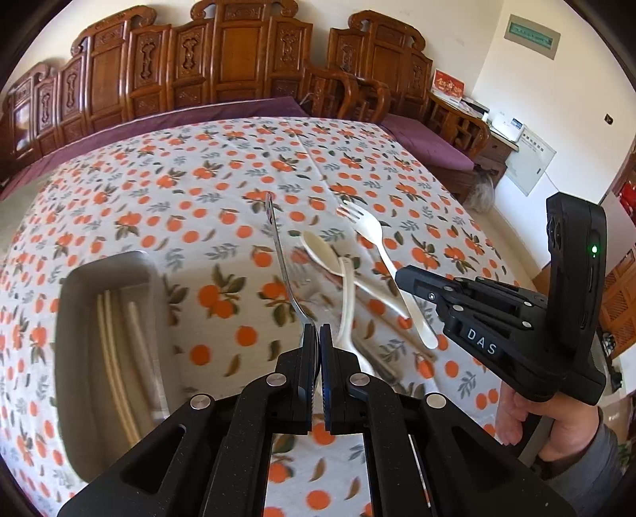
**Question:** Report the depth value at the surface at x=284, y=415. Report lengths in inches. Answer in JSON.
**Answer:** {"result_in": 3}

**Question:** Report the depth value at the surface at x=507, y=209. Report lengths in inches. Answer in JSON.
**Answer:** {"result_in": 53}

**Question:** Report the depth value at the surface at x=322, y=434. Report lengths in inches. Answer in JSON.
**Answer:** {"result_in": 7}

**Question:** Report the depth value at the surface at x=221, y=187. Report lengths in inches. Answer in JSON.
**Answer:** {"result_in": 13}

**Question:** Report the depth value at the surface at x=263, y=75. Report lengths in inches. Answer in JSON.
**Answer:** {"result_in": 35}

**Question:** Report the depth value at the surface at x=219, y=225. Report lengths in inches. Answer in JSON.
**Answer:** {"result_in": 12}

